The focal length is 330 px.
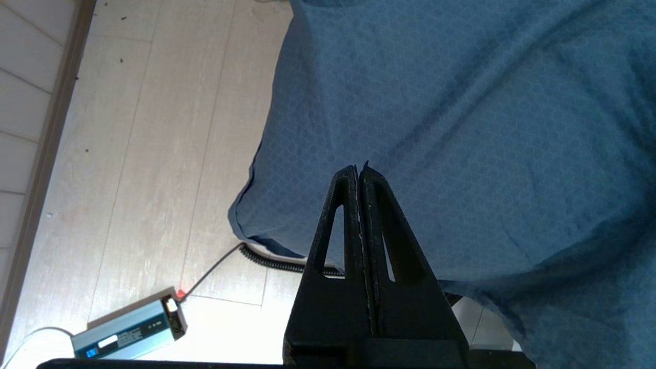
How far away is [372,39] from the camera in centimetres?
25.4

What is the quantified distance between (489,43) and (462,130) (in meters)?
0.068

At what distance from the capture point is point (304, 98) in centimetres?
27.2

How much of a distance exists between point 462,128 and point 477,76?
1.57 inches

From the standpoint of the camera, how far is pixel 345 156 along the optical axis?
26.5cm

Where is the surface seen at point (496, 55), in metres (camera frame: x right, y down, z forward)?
(0.124, -0.099, 0.244)

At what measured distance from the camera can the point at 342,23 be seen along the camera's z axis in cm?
25.6

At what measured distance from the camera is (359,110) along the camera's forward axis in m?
0.259

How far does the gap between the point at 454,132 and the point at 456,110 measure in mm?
16

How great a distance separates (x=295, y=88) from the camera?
27.5 cm

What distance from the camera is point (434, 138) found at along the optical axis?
24.8cm

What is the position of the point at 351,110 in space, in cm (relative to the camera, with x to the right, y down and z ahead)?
(1.8, -6.1, 26.0)

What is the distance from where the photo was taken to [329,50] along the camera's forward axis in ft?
0.848

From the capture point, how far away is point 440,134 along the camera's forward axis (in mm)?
248

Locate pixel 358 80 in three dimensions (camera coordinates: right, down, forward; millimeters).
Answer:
(23, -84, 257)

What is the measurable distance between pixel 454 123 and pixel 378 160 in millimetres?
62

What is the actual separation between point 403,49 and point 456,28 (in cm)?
4.3

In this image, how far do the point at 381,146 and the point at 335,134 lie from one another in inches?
1.47
